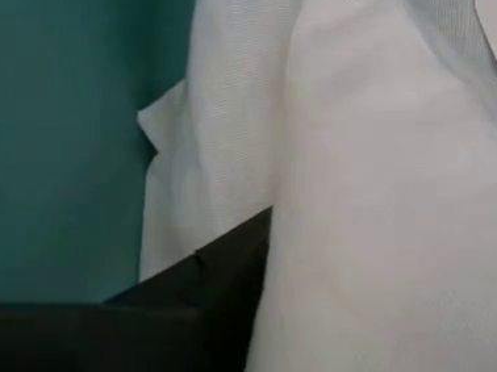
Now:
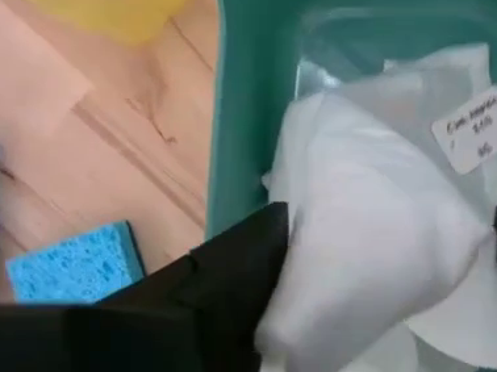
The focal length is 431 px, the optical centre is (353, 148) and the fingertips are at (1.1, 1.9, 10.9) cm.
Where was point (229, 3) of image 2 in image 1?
out of view
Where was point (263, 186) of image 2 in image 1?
[145, 133]
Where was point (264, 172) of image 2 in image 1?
[153, 99]
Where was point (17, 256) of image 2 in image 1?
out of view
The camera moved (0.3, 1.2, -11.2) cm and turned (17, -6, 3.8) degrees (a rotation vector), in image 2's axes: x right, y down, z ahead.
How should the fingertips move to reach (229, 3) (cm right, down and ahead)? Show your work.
In image 1: out of view, so can't triangulate
Depth by eye ≈ 18.4 cm
Right of the camera = (x - centre x) × depth / focal length = (229 - 353) × 18.4 / 431 = -5.3 cm
Down from the camera = (y - centre y) × depth / focal length = (3 - 148) × 18.4 / 431 = -6.2 cm
From the fingertips = (right, down, depth) - fingertips = (-5.3, -6.2, 18.4) - (1.1, 1.9, 10.9) = (-6.4, -8.1, 7.5) cm
Between the fingers? no
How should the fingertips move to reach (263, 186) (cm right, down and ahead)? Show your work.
In image 1: (145, 133)
Lens distortion: small
With the camera's turn undone = (145, 133) rotated by (-17, 6, -3.8) degrees = (195, 274)
Disparity in y = 274 - 186 = 88 px
Pixels from centre = 274 - 148 = 126 px
Depth = (focal length × move down - pixels from centre × move ahead) / disparity = (431 × 1.2 - 126 × (-11.2)) / 88 = (517.2 - (-1411.2)) / 88 = 1928.4 / 88 = 21.9 cm
Right of the camera = (x - centre x) × depth / focal length = (263 - 353) × 21.9 / 431 = -4.6 cm
Down from the camera = (y - centre y) × depth / focal length = (186 - 148) × 21.9 / 431 = 1.9 cm
From the fingertips = (right, down, depth) - fingertips = (-4.6, 1.9, 21.9) - (1.1, 1.9, 10.9) = (-5.7, 0.0, 11.0) cm
Between the fingers? no
